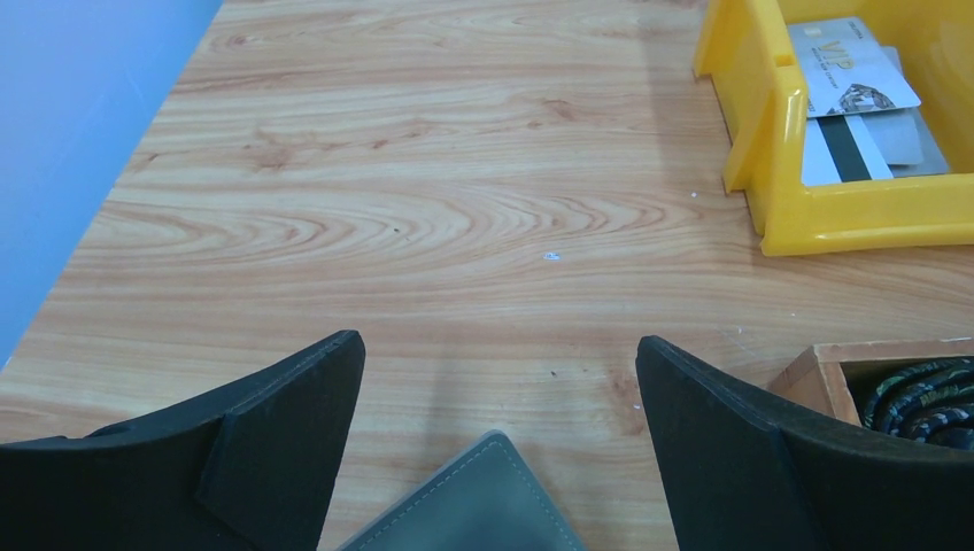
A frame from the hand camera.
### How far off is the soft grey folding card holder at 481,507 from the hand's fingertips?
Around 3.3 in.

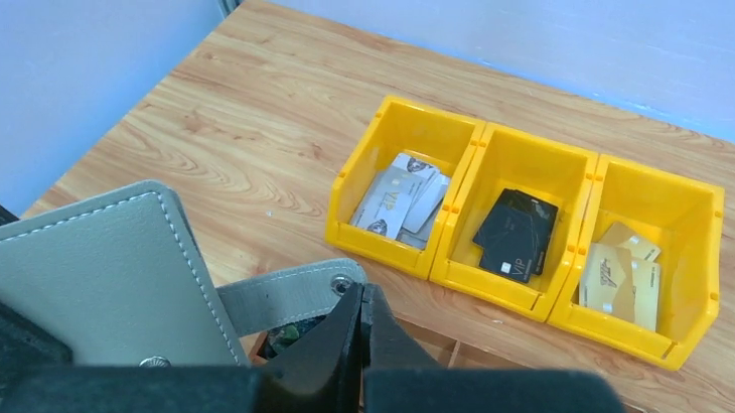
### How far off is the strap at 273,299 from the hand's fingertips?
Around 1.3 in.

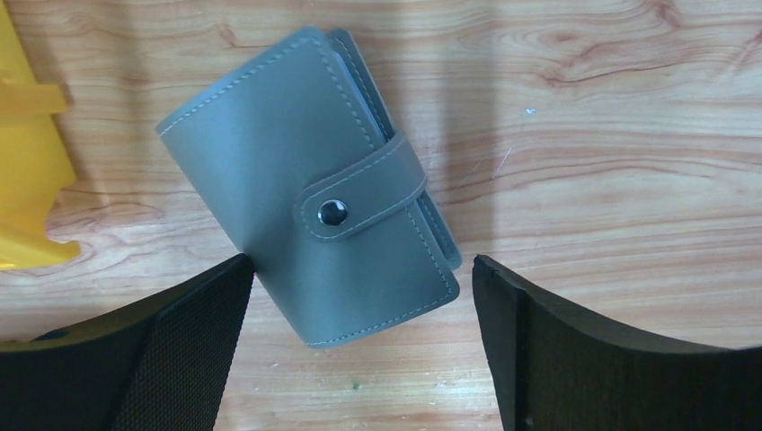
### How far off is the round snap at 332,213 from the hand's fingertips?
Around 1.2 in.

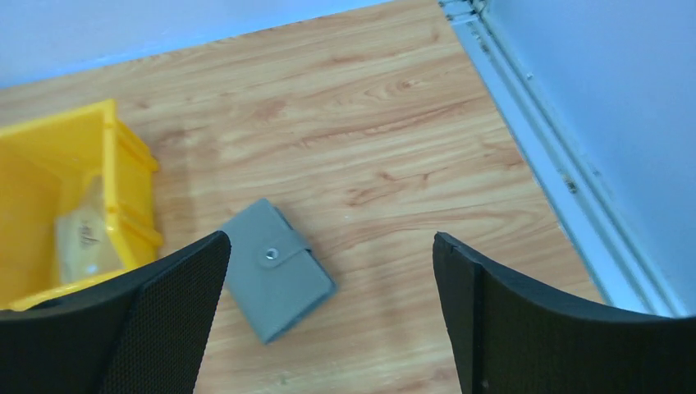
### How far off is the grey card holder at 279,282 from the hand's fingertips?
Around 6.0 in.

